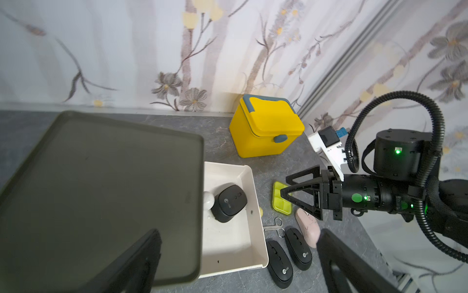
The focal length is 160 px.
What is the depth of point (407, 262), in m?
0.601
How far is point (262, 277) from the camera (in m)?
0.402
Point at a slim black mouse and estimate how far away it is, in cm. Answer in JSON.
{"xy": [280, 266], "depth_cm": 40.8}
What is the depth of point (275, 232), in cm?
48.3
